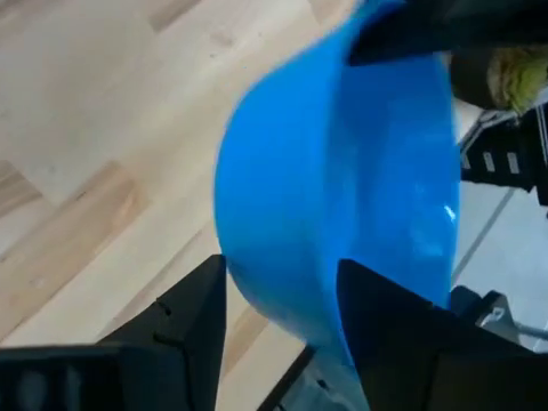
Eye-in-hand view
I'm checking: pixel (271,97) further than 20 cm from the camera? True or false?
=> False
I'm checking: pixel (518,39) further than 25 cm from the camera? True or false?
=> False
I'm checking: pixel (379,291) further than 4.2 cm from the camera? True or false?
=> True
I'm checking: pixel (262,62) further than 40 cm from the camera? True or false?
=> False
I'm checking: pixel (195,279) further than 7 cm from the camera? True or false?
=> True
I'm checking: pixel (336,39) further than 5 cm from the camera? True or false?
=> True
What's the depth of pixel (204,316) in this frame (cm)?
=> 7.2 cm
